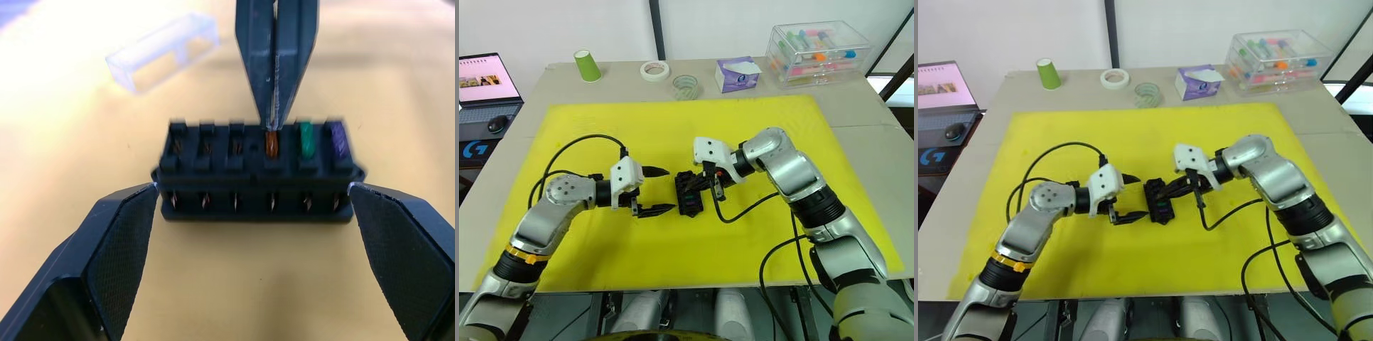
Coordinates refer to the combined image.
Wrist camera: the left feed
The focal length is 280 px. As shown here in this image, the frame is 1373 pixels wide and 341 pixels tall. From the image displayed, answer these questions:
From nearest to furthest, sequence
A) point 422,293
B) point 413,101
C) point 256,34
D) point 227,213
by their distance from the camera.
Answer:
point 422,293 < point 256,34 < point 227,213 < point 413,101

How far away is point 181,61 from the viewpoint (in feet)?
0.749

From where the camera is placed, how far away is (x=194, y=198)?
135 mm

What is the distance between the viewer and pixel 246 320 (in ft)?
0.366

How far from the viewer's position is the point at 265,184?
12.4cm

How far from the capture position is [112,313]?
0.213ft

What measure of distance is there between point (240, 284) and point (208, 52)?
7.66 inches

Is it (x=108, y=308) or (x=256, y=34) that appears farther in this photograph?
(x=256, y=34)

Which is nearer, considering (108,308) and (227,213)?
(108,308)

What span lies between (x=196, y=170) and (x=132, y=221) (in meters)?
0.052

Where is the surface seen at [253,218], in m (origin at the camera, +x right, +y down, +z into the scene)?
(0.013, 0.024, 0.135)

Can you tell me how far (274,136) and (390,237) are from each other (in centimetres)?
6.8

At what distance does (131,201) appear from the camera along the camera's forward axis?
0.079 metres

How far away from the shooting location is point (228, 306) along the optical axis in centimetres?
11.5

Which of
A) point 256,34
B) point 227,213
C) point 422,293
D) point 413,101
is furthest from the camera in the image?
point 413,101

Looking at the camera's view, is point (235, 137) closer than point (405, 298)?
No

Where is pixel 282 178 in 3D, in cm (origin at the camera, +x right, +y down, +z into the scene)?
(2.4, 0.4, 12.1)

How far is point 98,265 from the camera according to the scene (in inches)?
2.39

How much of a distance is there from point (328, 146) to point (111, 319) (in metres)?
0.109

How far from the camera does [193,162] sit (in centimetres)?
12.6

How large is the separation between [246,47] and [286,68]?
18mm

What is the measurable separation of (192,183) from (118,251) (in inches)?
2.42

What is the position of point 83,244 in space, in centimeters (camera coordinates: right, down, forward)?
(-3.2, 1.7, 6.2)
